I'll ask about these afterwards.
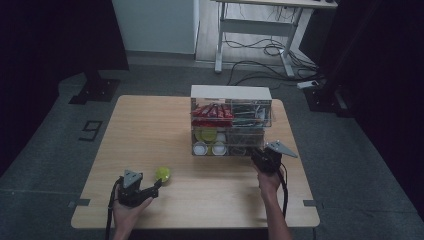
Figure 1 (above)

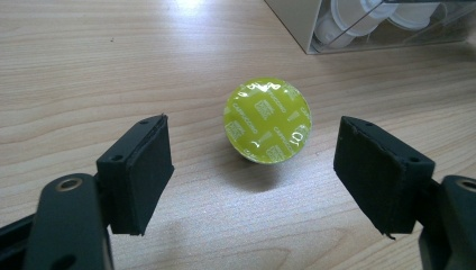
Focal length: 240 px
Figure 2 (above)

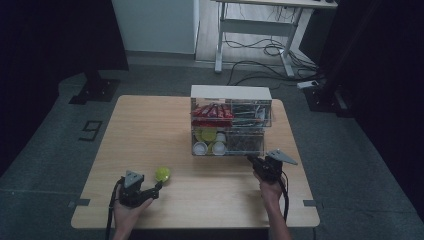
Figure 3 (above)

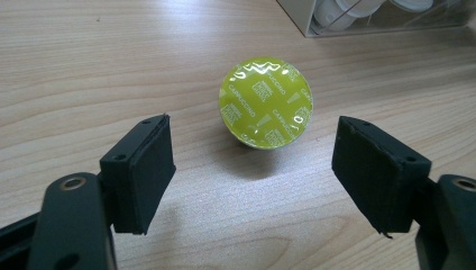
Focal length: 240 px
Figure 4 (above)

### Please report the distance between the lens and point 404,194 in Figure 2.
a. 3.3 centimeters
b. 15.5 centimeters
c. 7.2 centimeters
c. 7.2 centimeters

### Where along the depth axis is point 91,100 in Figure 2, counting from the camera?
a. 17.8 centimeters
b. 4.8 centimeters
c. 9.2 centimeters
a. 17.8 centimeters

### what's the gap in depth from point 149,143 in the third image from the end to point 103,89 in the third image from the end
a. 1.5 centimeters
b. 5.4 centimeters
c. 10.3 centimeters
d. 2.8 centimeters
c. 10.3 centimeters

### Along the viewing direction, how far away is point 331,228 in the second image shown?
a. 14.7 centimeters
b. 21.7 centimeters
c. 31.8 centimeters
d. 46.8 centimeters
a. 14.7 centimeters

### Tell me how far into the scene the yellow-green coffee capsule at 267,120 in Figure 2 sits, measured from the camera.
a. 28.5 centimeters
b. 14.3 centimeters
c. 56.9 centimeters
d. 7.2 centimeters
b. 14.3 centimeters

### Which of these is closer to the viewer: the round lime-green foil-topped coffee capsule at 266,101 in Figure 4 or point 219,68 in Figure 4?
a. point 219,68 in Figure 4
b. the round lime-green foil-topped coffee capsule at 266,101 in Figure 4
b. the round lime-green foil-topped coffee capsule at 266,101 in Figure 4

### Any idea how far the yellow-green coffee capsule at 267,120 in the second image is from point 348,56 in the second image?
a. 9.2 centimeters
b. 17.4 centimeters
b. 17.4 centimeters

